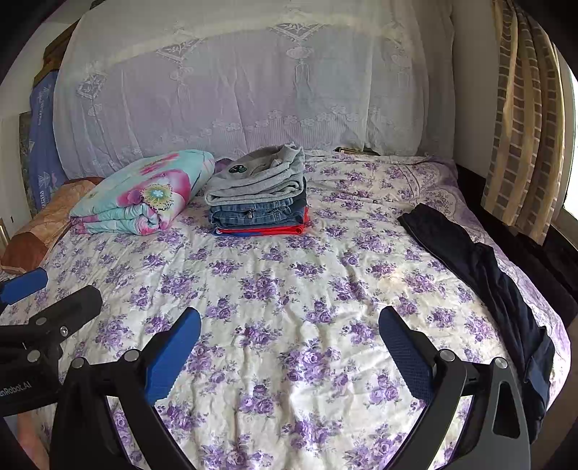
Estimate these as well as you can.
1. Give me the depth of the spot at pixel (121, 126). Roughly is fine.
25 in
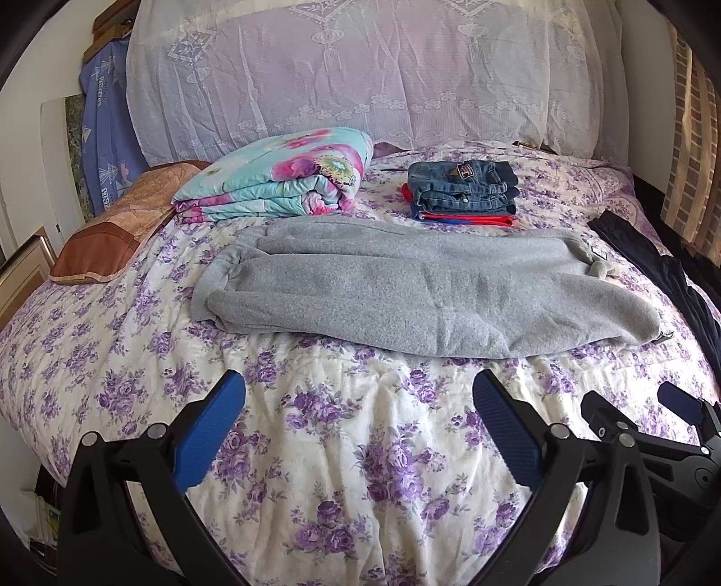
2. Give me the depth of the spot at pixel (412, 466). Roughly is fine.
7 in
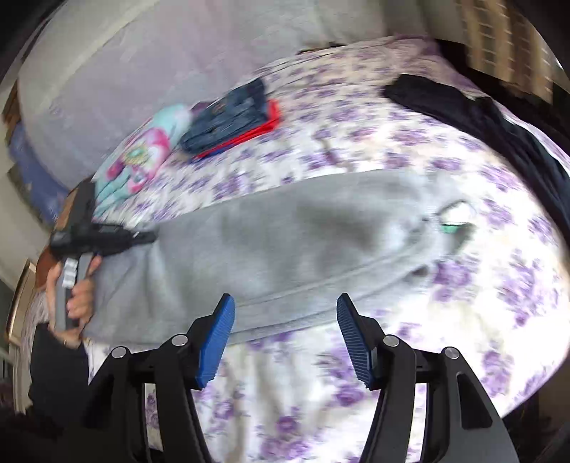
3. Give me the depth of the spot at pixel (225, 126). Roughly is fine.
16 in
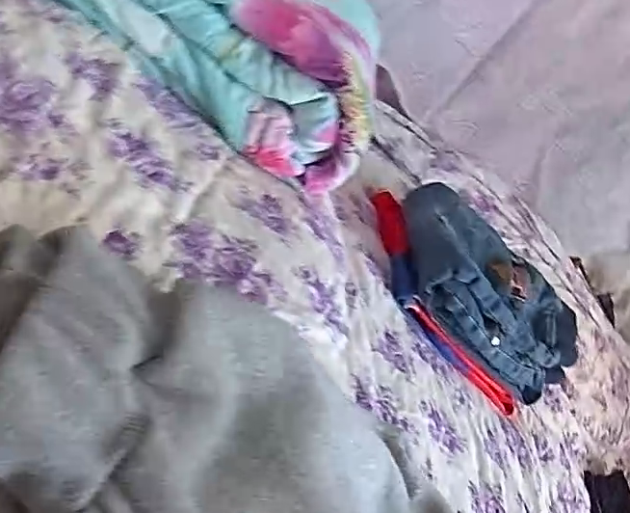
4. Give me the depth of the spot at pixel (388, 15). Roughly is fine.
31 in
